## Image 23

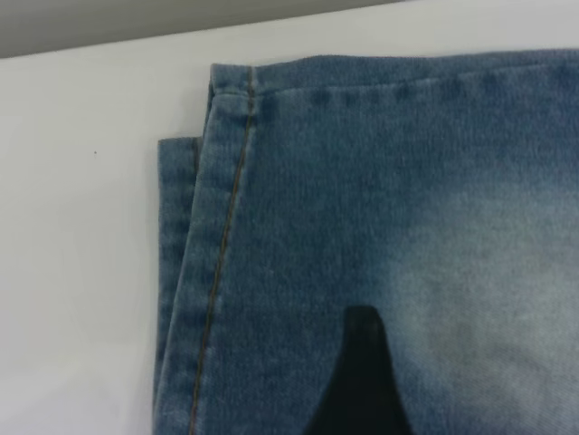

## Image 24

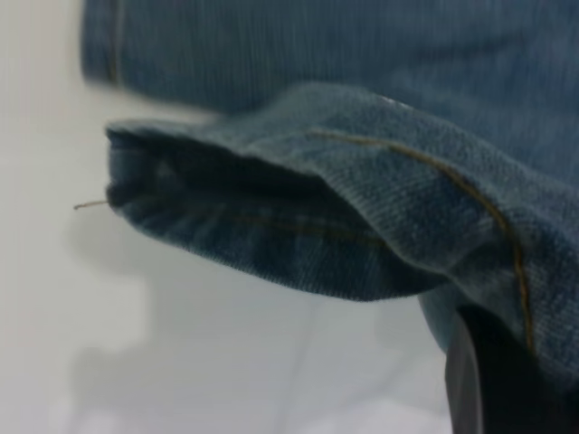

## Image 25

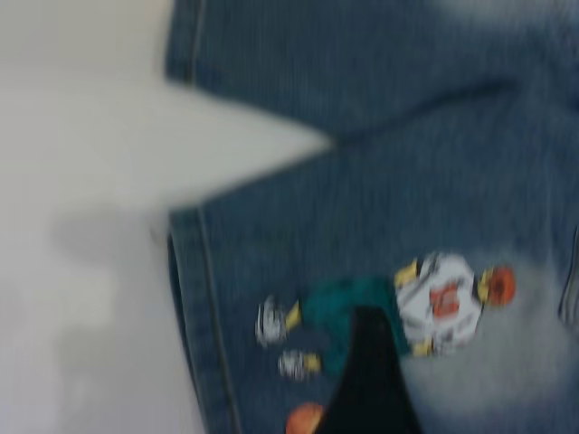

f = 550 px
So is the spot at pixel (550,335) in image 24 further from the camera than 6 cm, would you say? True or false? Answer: true
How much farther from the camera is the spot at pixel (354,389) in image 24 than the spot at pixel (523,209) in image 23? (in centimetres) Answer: 4.4
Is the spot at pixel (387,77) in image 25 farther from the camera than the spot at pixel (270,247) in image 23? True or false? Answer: true
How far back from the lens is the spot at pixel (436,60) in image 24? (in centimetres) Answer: 27.0
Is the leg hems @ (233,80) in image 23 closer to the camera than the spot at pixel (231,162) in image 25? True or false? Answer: true
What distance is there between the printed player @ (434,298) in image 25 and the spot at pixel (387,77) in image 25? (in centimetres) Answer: 14.1
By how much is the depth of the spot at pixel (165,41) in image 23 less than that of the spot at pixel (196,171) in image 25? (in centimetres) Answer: 6.1
